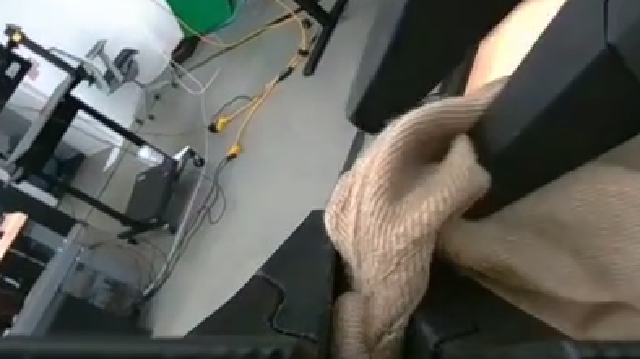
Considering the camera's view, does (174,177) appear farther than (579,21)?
Yes

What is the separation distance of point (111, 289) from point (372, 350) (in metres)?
3.33

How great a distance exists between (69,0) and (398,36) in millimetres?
5115

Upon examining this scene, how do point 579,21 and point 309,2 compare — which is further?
point 309,2

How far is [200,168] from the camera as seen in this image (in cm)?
352.9

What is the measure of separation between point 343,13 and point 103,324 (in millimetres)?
2243

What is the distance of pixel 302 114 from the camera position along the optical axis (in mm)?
2858

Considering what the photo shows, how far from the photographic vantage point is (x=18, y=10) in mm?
4222

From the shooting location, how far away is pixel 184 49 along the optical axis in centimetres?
508.0

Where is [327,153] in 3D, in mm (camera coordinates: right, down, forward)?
(30, -124, 2463)

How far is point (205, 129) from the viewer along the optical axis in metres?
3.85

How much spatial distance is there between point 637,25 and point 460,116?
0.104 feet

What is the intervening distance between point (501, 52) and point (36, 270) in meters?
3.10

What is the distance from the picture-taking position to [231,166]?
10.443ft

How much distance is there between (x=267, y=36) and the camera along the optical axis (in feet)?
12.89

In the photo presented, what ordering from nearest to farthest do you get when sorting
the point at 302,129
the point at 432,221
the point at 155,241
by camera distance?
the point at 432,221, the point at 302,129, the point at 155,241

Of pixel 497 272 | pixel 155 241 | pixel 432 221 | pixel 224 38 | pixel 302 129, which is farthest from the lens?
pixel 224 38

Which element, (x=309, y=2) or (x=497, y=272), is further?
(x=309, y=2)

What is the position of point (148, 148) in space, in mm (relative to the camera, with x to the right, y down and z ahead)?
(-1201, -217, 3611)

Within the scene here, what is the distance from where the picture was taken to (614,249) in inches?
3.94

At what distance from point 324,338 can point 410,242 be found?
0.03m

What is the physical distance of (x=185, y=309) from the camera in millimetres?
2672

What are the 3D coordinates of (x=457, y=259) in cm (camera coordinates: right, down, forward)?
(2.6, 1.5, 10.3)
